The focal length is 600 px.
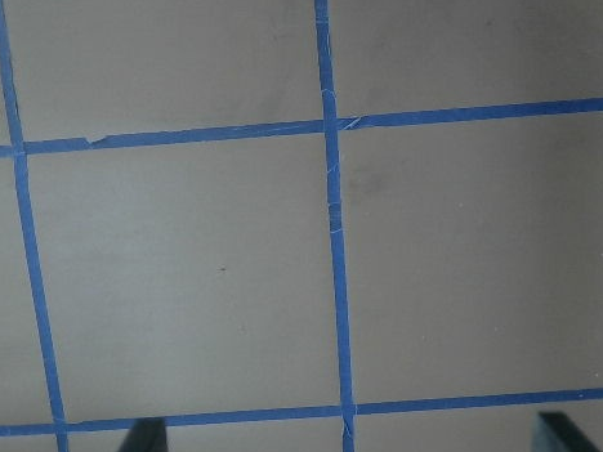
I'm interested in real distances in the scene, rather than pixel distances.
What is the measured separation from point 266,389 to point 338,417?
0.066 meters

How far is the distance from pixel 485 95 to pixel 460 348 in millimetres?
205

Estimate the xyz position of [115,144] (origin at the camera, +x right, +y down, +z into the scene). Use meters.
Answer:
(-0.145, -0.063, 0.466)

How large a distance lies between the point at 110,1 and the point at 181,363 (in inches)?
11.49

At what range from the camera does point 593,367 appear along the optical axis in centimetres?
49.8

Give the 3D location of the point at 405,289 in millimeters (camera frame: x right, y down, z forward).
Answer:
(84, 51, 487)

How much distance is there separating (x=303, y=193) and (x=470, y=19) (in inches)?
7.15

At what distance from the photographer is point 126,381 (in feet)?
1.660

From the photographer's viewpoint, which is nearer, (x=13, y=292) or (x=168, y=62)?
(x=168, y=62)

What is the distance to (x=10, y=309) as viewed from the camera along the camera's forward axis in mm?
494

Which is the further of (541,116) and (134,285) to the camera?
(134,285)

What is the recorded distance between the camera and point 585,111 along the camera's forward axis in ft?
1.498

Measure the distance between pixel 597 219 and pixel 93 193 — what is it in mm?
399

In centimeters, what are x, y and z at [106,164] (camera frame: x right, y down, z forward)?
(-15.3, -4.9, 46.9)

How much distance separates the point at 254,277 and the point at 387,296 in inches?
4.28

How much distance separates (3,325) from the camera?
497 mm

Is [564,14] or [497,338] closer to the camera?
[564,14]

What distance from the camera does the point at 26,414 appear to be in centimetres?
51.3

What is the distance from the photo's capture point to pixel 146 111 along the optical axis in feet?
1.512

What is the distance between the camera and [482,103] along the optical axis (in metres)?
0.457

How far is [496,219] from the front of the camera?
18.68 inches
